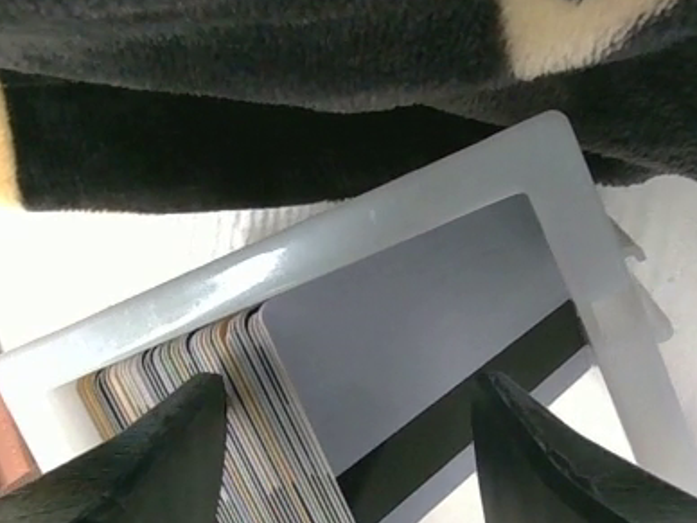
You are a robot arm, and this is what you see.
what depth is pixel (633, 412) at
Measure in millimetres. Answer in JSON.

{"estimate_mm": 142}

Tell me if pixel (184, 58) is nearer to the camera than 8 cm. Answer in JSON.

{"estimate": false}

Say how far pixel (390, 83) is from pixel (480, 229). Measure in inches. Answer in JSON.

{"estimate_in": 1.8}

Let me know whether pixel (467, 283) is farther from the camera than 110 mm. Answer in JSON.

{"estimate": true}

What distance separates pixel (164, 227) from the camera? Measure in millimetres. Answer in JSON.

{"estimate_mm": 224}

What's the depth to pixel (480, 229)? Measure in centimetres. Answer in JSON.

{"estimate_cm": 15.5}

